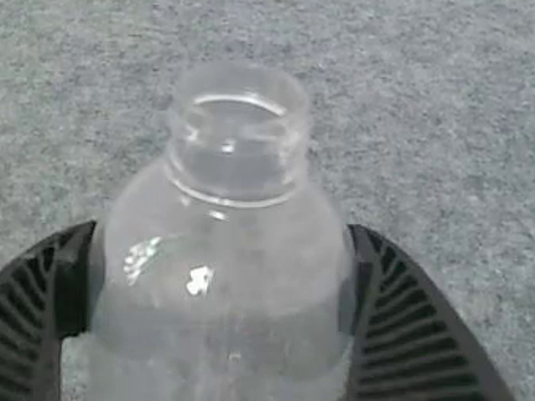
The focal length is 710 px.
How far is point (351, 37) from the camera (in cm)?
37.9
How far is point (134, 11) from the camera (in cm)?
39.0
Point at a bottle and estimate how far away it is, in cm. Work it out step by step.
Location: (224, 254)
Edges: (90, 268), (353, 274)
Apparent size = √((353 - 90)² + (274 - 268)²) = 263 px
Physical size ≈ 4.2 cm
Depth = focal length × physical size / apparent size = 710 × 4.2 / 263 = 11.3 cm
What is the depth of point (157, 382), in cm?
11.0
